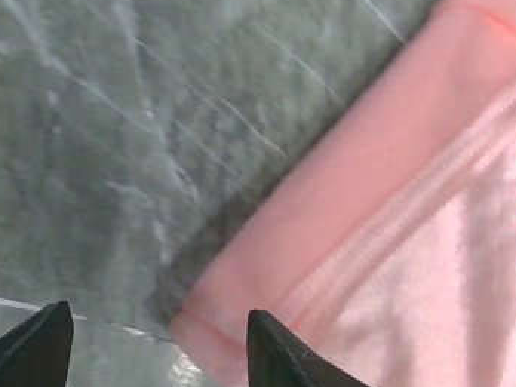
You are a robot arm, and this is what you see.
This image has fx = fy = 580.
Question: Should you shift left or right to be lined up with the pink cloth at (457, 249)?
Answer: Right.

